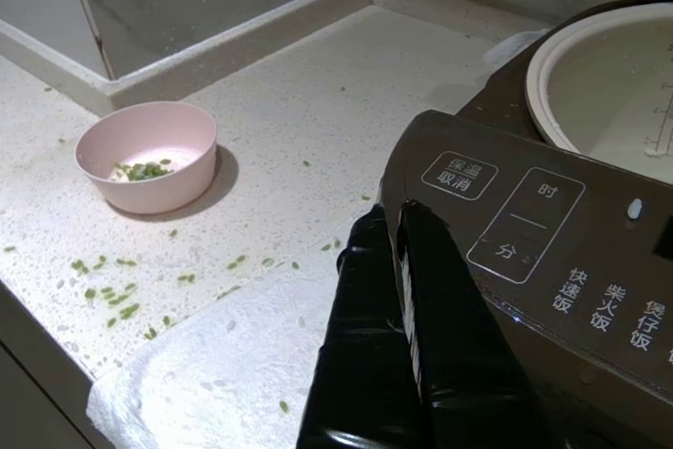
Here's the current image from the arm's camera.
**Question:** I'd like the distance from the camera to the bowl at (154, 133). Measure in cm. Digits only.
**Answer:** 50.3

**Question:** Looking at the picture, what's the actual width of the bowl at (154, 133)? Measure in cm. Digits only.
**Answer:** 11.8

